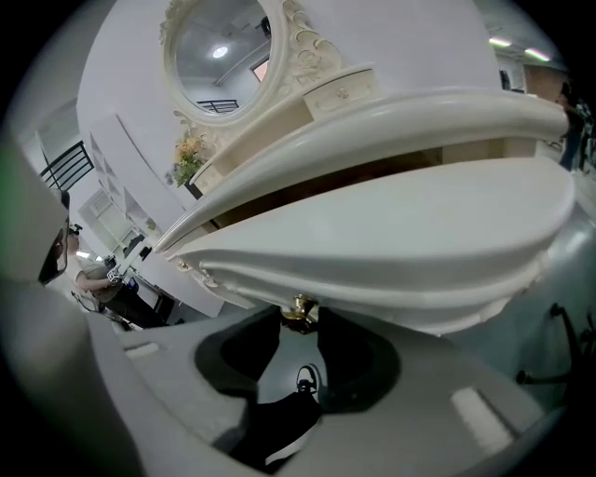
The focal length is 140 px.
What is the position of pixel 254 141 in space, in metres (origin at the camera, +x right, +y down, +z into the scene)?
(-0.148, -0.327, 0.415)

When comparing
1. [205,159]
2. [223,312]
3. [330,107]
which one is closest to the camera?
[330,107]

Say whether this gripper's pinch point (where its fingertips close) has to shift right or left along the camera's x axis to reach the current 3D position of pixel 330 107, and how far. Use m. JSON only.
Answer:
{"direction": "right", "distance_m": 0.081}

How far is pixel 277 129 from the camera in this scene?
37.6 centimetres

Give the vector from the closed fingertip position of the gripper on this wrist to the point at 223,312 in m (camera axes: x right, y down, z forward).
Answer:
(-0.687, 0.657, 1.025)

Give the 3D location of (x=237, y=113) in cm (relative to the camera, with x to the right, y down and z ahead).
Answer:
(-22.0, -45.1, 39.0)

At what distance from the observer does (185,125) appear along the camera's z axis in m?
0.43

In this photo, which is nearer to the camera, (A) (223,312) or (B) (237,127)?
(B) (237,127)

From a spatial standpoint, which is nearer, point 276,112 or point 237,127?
point 276,112

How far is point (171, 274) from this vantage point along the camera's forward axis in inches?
33.94

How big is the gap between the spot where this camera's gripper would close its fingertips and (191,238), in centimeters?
28.7

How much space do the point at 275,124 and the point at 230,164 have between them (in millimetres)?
263

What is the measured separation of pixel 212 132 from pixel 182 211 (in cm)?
85.1

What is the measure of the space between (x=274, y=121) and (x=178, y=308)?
2503mm

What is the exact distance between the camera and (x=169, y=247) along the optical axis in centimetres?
32.8

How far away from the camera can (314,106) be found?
26.6 centimetres

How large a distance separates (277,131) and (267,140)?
0.05 meters

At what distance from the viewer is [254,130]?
356 millimetres

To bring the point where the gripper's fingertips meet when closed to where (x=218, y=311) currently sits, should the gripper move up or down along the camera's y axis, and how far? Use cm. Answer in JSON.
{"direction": "down", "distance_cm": 66.0}

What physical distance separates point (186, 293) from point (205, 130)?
1.16m

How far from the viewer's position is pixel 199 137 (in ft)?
1.54

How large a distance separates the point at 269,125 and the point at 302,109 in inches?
4.24

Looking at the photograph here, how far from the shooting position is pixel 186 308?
56.43 inches

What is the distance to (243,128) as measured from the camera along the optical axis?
0.43m

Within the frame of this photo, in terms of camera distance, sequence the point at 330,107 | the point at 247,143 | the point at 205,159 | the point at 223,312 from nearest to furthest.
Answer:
the point at 330,107, the point at 247,143, the point at 205,159, the point at 223,312

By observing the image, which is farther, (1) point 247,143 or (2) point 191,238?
(1) point 247,143

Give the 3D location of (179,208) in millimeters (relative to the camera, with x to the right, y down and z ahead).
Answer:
(-1003, -241, 965)
